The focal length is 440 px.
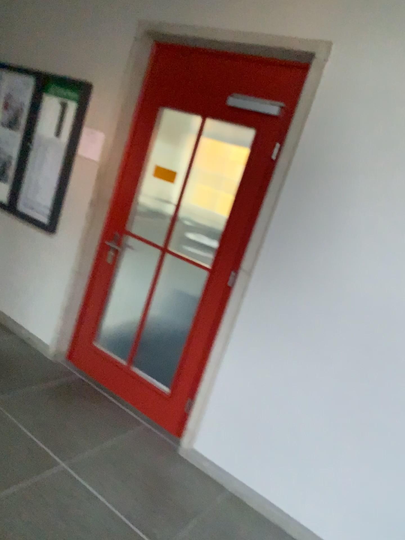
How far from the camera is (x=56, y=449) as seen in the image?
2367 millimetres

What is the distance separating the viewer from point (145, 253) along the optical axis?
3.07m

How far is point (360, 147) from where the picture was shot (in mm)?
2191

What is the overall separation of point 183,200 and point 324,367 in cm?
131

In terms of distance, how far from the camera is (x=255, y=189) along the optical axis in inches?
101

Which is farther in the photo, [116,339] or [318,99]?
[116,339]

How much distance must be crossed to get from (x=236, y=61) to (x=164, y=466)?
2.41 m

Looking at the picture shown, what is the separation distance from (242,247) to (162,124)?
1.01 metres

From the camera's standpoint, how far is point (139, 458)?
8.28ft

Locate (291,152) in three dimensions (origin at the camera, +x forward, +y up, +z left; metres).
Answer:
(2.37, 0.60, -0.48)

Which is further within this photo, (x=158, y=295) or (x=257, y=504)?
(x=158, y=295)

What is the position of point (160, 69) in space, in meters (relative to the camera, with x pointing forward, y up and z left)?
(2.95, 1.30, 0.28)

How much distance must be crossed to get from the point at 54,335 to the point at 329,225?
2.20 m

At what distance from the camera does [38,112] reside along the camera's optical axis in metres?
3.48

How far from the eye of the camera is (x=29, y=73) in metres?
3.54

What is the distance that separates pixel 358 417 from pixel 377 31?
74.7 inches

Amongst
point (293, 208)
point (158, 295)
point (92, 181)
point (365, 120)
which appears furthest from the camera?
point (92, 181)

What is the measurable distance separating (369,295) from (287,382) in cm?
64

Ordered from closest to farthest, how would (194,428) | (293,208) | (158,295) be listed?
(293,208)
(194,428)
(158,295)

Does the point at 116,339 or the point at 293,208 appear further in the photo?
the point at 116,339

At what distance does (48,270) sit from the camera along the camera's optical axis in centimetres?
343

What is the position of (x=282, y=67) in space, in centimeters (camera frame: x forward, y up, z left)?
(248, 110, -45)

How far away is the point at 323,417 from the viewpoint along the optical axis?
89.9 inches
